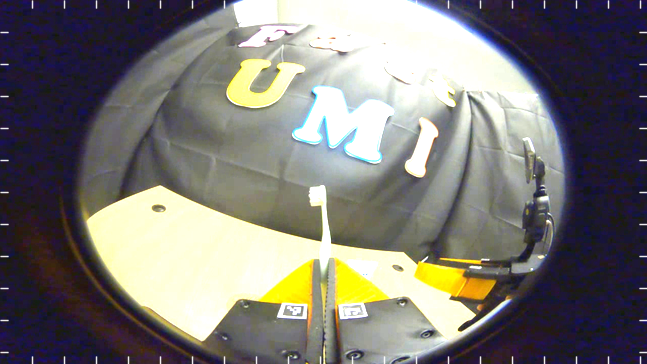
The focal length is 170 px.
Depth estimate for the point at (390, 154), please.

About 0.713 m

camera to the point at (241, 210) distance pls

About 0.665 m

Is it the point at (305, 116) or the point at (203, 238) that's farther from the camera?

The point at (305, 116)

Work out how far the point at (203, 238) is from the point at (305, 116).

About 0.666 m

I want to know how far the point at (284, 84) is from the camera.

About 0.621 m

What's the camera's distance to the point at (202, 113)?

About 0.560 m

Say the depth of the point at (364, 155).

About 0.704 m

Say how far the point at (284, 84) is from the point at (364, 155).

About 0.554 m

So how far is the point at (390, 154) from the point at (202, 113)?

About 0.971 m

